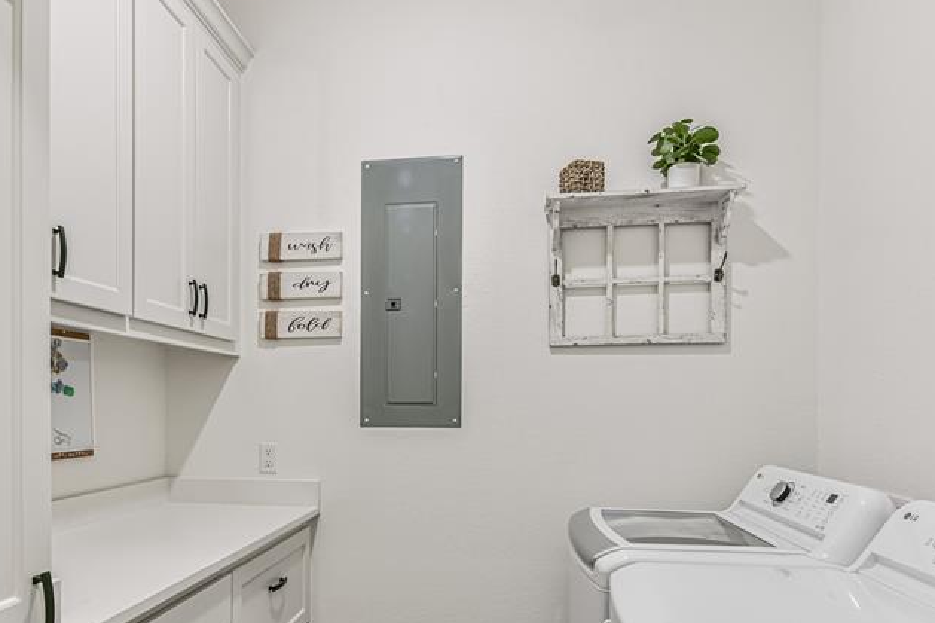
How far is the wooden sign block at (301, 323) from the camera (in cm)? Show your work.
Opposite edges: (259, 325), (343, 323)
Actual size ≈ 29.5 cm
Size in pixels = √((343 − 259)² + (325 − 323)²) = 84 px
Focal length ≈ 640 px
Depth = focal length × actual size ÷ size in pixels = 640 × 29.5 ÷ 84 = 224.8 cm
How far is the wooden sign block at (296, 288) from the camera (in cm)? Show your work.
Opposite edges: (259, 286), (342, 285)
Actual size ≈ 29.6 cm
Size in pixels = √((342 − 259)² + (286 − 285)²) = 83 px
Depth = focal length × actual size ÷ size in pixels = 640 × 29.6 ÷ 83 = 228.2 cm
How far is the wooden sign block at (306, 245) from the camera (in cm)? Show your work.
Opposite edges: (259, 248), (343, 246)
Actual size ≈ 29.7 cm
Size in pixels = √((343 − 259)² + (248 − 246)²) = 84 px
Depth = focal length × actual size ÷ size in pixels = 640 × 29.7 ÷ 84 = 226.3 cm
